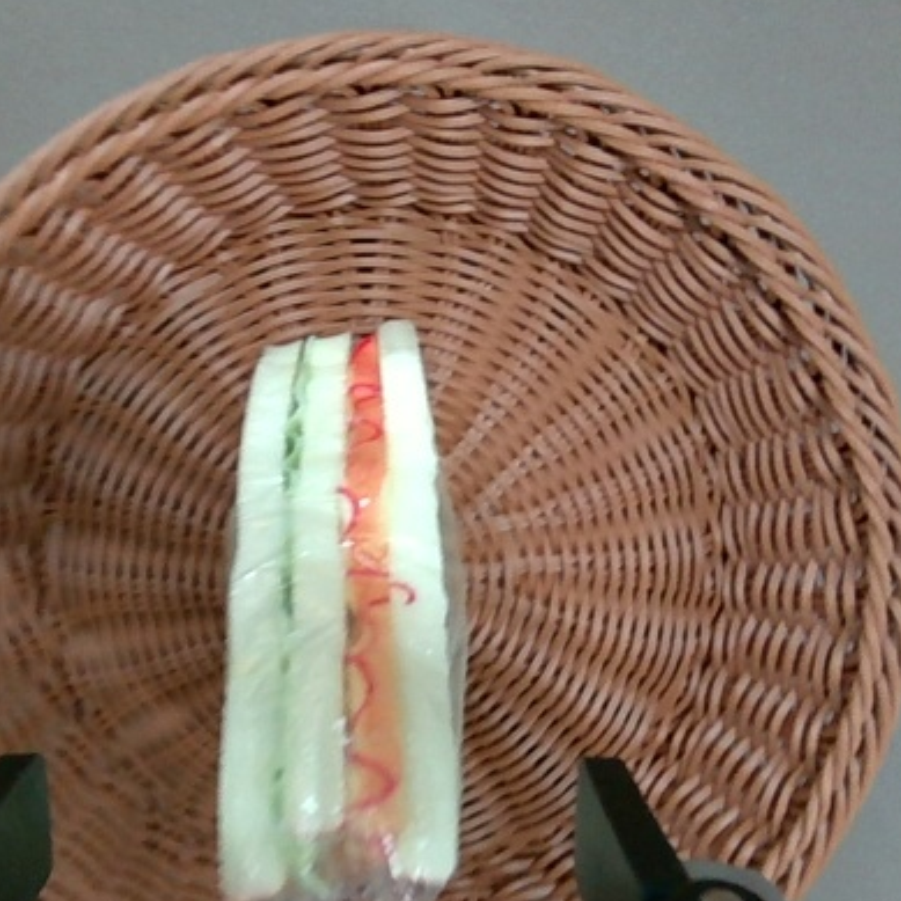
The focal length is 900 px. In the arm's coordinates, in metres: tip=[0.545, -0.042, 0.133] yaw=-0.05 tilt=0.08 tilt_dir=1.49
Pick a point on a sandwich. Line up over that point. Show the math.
Sandwich: pixel (339, 647)
Spot straight below the gripper: (325, 735)
Error right in the picture ≈ 0.002 m
Error up in the picture ≈ 0.015 m
Picture right, in the arm's axes = (cos(yaw), sin(yaw)) = (cos(-0.05), sin(-0.05)) = (0.999, -0.050)
Picture up, in the arm's axes = (-sin(yaw), cos(yaw)) = (0.050, 0.999)
Move = error right × picture right + error up × picture up = 0.002 × (0.999, -0.050) + 0.015 × (0.050, 0.999) = (0.003, 0.015) m
Goal = tip + move = (0.545, -0.042) + (0.003, 0.015) = (0.548, -0.027) m
Length of the move = √(0.003² + 0.015²) = 0.015 m
Lined up to begin with (within 0.02 m)? 0.015 < 0.02, so yes
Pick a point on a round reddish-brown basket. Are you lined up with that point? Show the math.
Round reddish-brown basket: pixel (682, 448)
Spot straight below the gripper: (325, 735)
Error right in the picture ≈ 0.106 m
Error up in the picture ≈ 0.052 m
Picture right, in the arm's axes = (cos(yaw), sin(yaw)) = (cos(-0.05), sin(-0.05)) = (0.999, -0.050)
Picture up, in the arm's axes = (-sin(yaw), cos(yaw)) = (0.050, 0.999)
Move = error right × picture right + error up × picture up = 0.106 × (0.999, -0.050) + 0.052 × (0.050, 0.999) = (0.108, 0.047) m
Goal = tip + move = (0.545, -0.042) + (0.108, 0.047) = (0.653, 0.005) m
Length of the move = √(0.108² + 0.047²) = 0.118 m
Lined up (within 0.02 m)? 0.118 ≥ 0.02, so no
